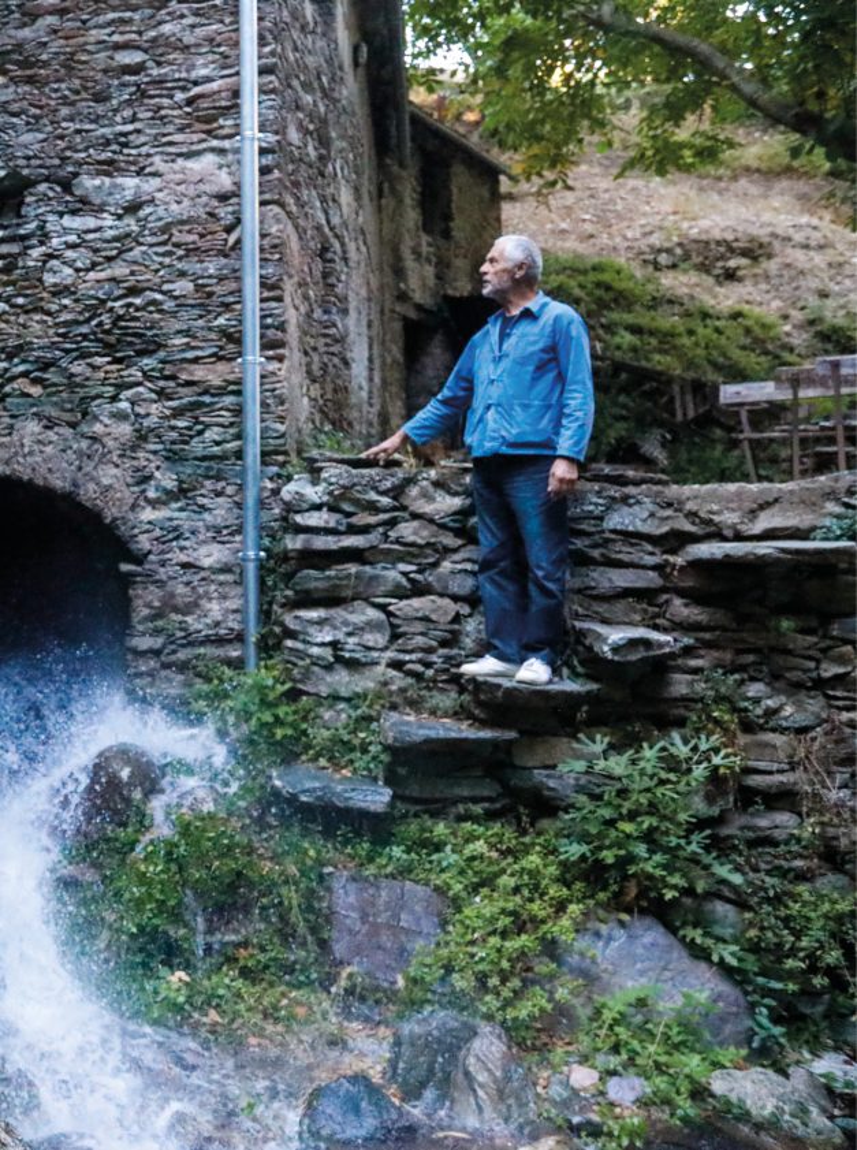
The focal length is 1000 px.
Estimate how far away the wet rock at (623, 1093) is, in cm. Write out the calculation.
Opposite edges: (604, 1090), (648, 1090)
Physical span ≈ 17.6 cm
Span in the image = 648 − 604 = 44 px
Distance = focal length × physical span ÷ span in the image = 1000 × 17.6 ÷ 44 = 400.0 cm
